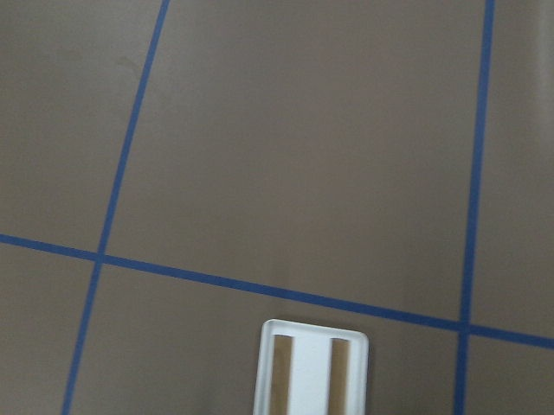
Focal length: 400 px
Can you tell how far the spot at pixel (485, 394) is from the camera? I need it in inches. -> 15.1 inches.
What's the camera depth reading for the spot at pixel (343, 86)? I need it in inches. -> 18.7 inches.
What is the direct line distance between the spot at pixel (70, 98) and the spot at pixel (153, 393)? I need it in inches. -> 15.0 inches.
